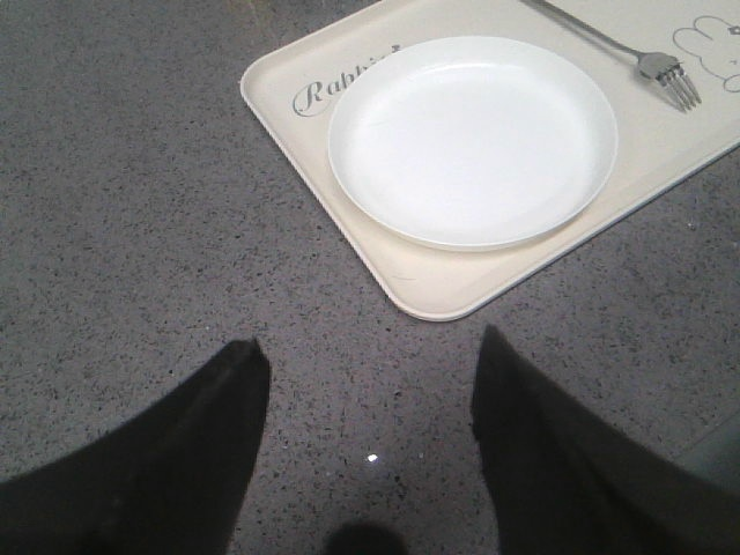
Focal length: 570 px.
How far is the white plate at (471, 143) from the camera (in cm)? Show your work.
True size ≈ 18.2 cm
Opposite edges: (328, 143), (616, 143)
Apparent size = 616 − 328 = 288 px
Depth = focal length × true size ÷ apparent size = 570 × 18.2 ÷ 288 = 36.0 cm
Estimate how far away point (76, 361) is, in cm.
33.0
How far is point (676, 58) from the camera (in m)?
0.406
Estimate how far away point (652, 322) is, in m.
0.304
